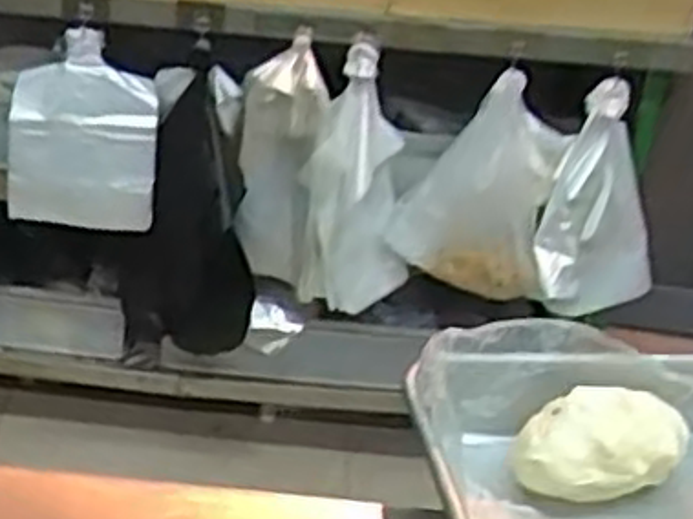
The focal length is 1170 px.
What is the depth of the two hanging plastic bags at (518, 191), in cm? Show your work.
Opposite edges: (385, 232), (647, 232)
Actual size ≈ 36.4 cm
Size in pixels = 647 − 385 = 262 px
Depth = focal length × actual size ÷ size in pixels = 1170 × 36.4 ÷ 262 = 162.5 cm
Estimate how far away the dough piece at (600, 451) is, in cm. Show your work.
Opposite edges: (509, 448), (688, 448)
Actual size ≈ 9.2 cm
Size in pixels = 688 − 509 = 179 px
Depth = focal length × actual size ÷ size in pixels = 1170 × 9.2 ÷ 179 = 60.1 cm
